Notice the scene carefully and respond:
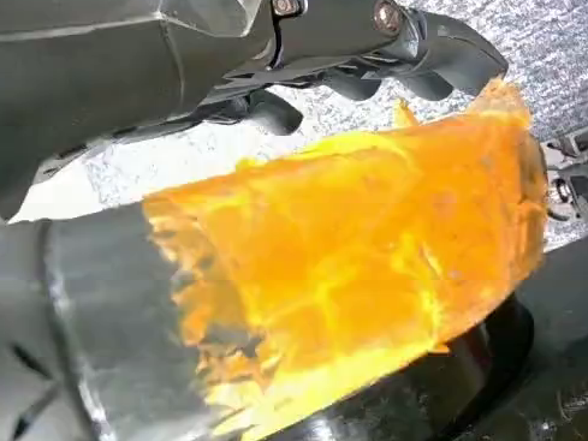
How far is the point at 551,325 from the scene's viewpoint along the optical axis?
0.12 m

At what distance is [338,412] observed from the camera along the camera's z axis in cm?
9.1

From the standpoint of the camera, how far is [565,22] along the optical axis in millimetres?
499

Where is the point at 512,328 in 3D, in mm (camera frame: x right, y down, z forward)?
(50, 25, 113)

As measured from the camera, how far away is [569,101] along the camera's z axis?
51.5 centimetres

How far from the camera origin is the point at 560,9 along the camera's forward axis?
1.637ft

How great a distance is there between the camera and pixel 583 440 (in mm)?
93

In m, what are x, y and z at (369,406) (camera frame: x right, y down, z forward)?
(0.014, 0.034, 0.091)

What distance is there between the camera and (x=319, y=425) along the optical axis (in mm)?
91

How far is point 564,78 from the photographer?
20.20 inches

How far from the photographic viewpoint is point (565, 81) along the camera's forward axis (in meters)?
0.51

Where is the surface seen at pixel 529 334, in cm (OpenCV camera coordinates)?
(5.6, 2.7, 11.5)
